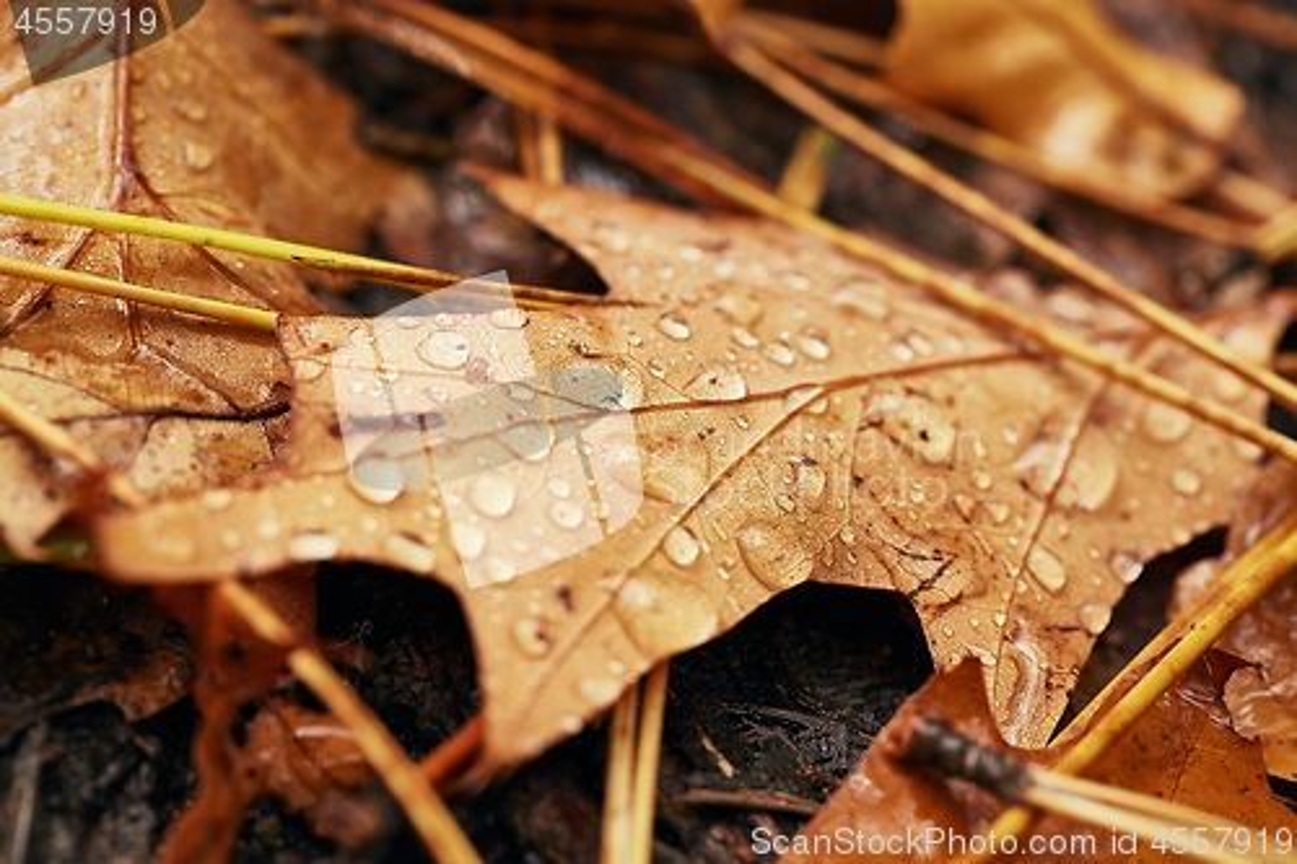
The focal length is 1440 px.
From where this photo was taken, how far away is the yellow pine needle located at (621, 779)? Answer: 12.0 centimeters
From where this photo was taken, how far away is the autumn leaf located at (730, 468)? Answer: 13.1 centimeters
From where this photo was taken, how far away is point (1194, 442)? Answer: 15.7 centimeters
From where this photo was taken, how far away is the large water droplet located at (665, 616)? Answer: 11.8 centimeters
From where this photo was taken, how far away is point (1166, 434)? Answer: 15.7 centimeters
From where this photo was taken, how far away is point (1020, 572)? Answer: 13.9 centimeters
